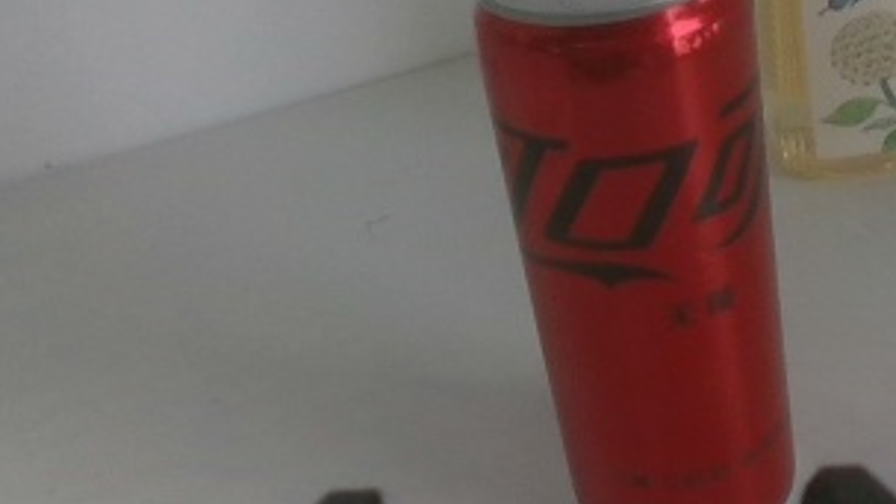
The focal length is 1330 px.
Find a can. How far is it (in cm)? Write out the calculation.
Pixel: (638, 234)
Edge pixels: (521, 243), (770, 218)
Apparent span = √((770 − 521)² + (243 − 218)²) = 250 px
Physical span ≈ 5.1 cm
Distance = focal length × physical span / apparent span = 1330 × 5.1 / 250 = 27.1 cm
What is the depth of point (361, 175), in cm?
51.7
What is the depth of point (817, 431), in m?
0.346
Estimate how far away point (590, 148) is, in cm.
24.4
